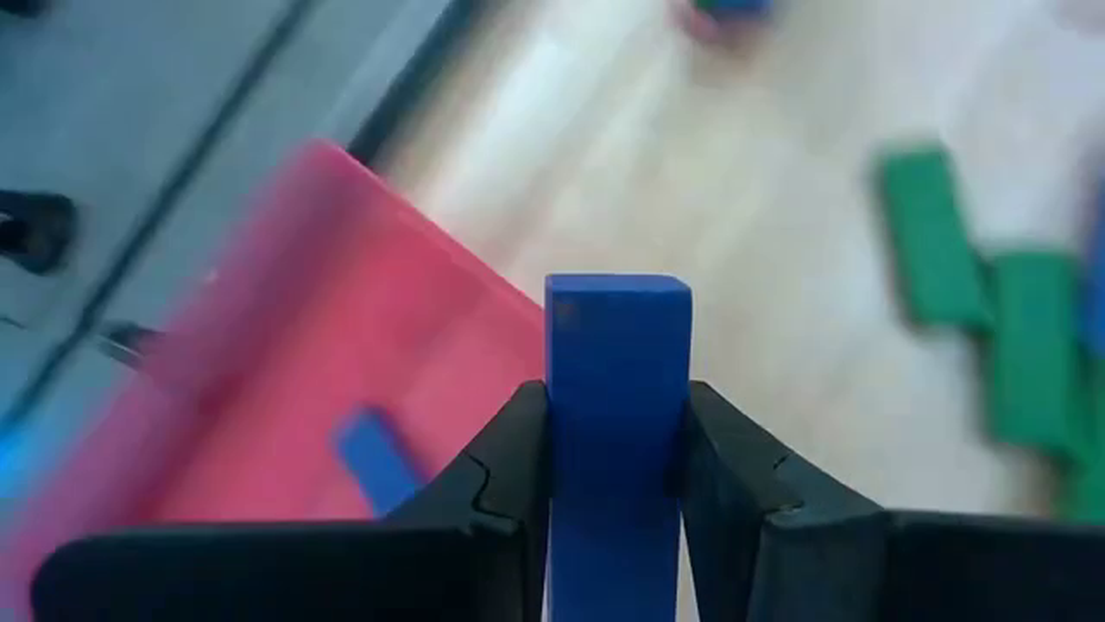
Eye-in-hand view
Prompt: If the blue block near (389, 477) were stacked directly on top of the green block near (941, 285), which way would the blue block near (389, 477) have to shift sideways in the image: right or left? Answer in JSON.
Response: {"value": "right"}

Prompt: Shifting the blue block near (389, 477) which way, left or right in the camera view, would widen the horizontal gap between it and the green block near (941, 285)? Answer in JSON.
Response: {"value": "left"}

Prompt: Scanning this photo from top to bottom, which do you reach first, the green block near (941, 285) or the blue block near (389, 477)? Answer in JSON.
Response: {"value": "the green block"}

